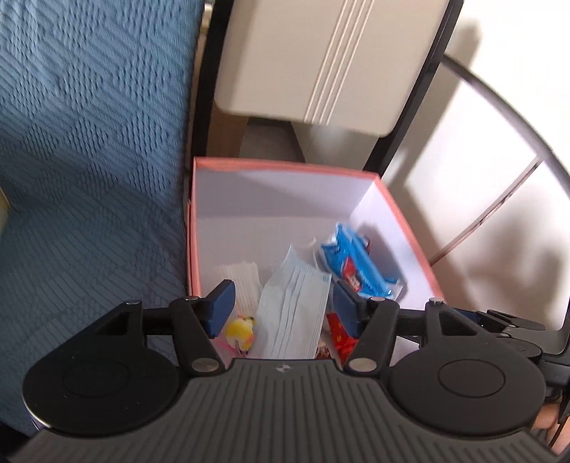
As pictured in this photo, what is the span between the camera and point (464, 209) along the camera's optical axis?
0.405m

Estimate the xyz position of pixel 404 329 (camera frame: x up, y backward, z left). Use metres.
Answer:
(-0.039, -0.087, -0.044)

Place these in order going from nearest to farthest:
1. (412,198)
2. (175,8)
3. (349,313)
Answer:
(349,313), (175,8), (412,198)

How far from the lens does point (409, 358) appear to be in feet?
0.194

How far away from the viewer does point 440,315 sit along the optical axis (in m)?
0.082

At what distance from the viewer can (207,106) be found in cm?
31.1

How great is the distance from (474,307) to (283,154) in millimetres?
954

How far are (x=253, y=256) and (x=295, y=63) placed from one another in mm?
284

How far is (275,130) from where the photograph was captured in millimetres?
1256

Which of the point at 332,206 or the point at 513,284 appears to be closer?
the point at 513,284

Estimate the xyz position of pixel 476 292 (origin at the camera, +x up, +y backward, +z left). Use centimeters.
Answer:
(-11.9, -37.8, -33.9)

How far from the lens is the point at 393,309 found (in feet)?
0.293

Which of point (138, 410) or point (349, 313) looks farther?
point (349, 313)

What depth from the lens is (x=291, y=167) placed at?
15.80 inches

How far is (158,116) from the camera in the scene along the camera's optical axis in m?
0.299

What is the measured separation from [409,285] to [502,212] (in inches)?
7.98

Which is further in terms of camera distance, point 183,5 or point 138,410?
point 183,5

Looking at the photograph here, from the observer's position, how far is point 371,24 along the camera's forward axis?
276 millimetres

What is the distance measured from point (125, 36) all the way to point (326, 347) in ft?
1.502

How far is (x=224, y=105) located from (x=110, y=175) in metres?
0.204

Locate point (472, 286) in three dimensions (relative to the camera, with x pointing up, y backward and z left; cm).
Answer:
(-10.9, -38.8, -33.4)

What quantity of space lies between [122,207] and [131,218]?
2.5 centimetres

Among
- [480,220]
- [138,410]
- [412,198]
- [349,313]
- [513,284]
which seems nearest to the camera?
[138,410]
